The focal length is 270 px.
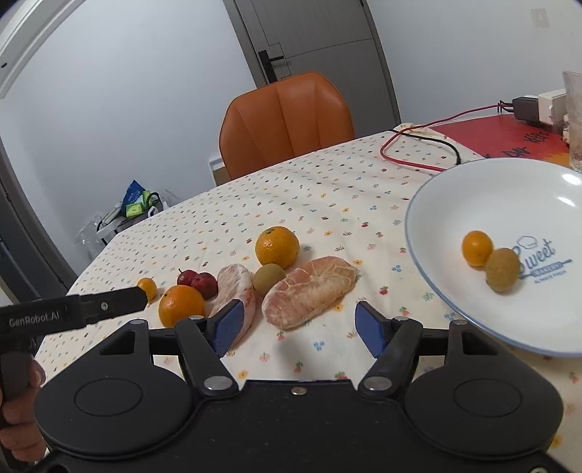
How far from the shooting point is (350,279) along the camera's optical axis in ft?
0.654

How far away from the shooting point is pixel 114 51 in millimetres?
1272

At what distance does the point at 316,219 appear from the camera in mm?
292

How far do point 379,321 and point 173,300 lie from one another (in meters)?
0.173

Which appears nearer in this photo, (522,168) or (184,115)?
(522,168)

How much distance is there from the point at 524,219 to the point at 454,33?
1061 millimetres

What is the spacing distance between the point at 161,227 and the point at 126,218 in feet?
5.677

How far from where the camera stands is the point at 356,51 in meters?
1.484

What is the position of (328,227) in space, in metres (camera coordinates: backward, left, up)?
(-0.274, -0.029, 0.013)

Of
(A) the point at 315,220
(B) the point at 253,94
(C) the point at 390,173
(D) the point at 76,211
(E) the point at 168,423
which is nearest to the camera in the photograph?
(E) the point at 168,423

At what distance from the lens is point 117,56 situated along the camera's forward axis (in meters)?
1.303

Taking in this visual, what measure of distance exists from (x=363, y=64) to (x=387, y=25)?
366mm

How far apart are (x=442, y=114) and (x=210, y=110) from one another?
1.465 meters

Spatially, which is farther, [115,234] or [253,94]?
[115,234]

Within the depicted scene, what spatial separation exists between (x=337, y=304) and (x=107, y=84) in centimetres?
226.0

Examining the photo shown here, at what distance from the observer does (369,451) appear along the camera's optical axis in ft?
0.120

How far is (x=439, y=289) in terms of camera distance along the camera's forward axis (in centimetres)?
12.4

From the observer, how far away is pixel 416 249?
15.7 centimetres

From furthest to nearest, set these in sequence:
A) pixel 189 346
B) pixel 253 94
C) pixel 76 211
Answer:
pixel 76 211
pixel 253 94
pixel 189 346

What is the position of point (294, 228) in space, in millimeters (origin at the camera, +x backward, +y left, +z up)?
(-298, 6, 13)

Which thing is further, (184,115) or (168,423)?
(184,115)

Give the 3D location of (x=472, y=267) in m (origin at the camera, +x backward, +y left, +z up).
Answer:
(-0.165, -0.123, -0.020)

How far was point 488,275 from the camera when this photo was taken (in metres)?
0.141
